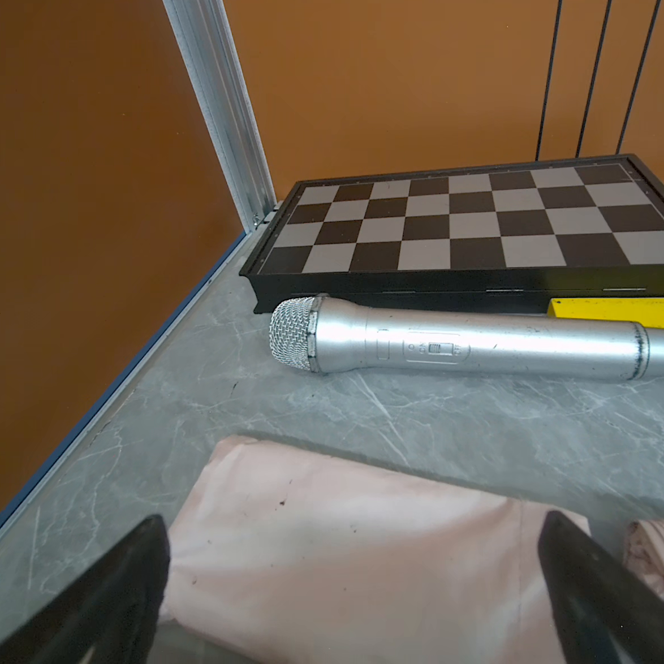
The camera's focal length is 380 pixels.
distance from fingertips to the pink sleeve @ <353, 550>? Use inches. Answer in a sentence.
The gap between the jaw tips and the pink sleeve @ <353, 550> is about 3.0 inches.
